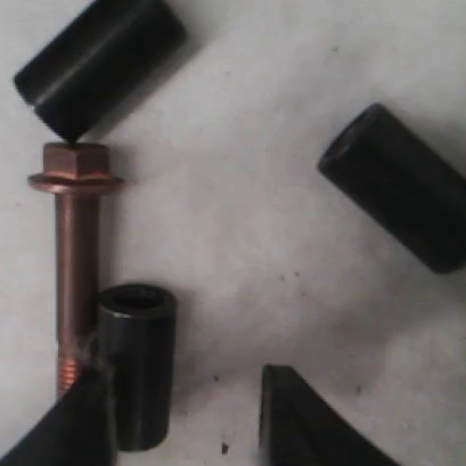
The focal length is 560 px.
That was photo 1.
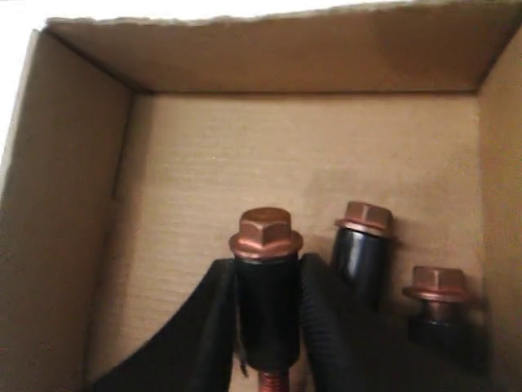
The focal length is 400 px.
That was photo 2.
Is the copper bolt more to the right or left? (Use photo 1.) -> left
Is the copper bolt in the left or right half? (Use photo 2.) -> right
